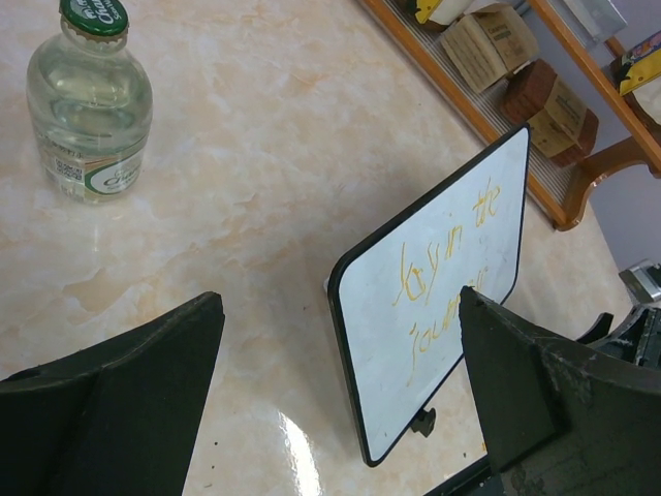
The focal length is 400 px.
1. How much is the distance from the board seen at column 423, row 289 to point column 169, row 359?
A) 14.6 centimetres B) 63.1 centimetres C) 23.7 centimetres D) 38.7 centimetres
C)
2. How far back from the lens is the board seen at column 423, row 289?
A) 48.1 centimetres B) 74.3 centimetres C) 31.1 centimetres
C)
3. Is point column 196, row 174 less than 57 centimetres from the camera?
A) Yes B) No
A)
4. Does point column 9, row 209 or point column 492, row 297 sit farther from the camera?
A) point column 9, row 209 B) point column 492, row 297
B)
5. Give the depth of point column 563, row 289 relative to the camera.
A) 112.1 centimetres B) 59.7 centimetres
B)
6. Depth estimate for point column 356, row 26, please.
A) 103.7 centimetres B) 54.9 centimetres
B)
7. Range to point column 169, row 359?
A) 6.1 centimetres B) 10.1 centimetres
B)
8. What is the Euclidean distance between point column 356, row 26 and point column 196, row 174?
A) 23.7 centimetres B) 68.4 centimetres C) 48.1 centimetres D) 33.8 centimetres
D)
